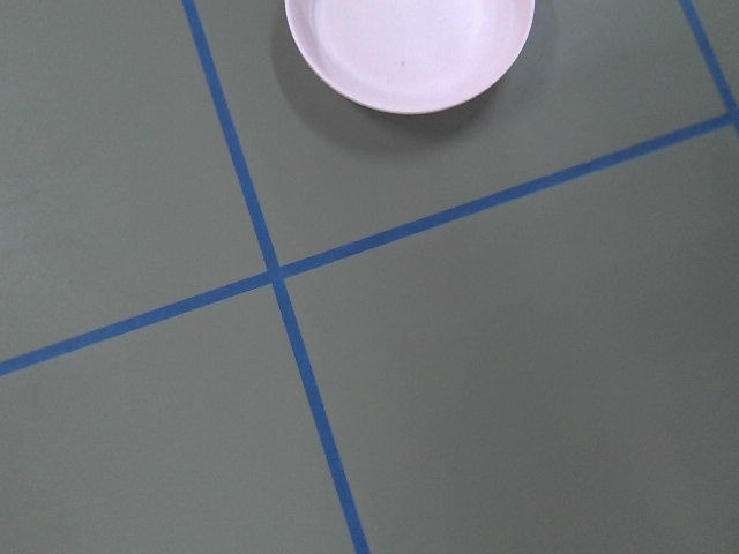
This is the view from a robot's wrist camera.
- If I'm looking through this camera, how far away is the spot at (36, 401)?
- approximately 40.0 centimetres
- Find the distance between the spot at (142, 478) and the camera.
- approximately 39.5 centimetres
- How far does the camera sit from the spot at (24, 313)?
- approximately 40.8 centimetres
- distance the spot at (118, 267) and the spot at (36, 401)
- approximately 11.6 centimetres
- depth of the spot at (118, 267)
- approximately 41.4 centimetres
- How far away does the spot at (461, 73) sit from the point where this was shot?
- approximately 43.5 centimetres
